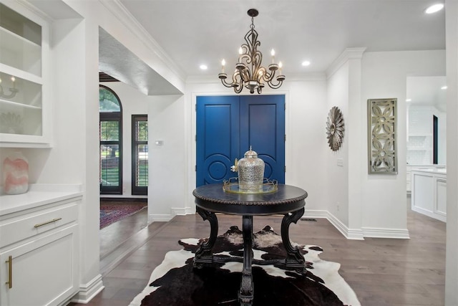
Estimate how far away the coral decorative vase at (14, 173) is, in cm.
155.1
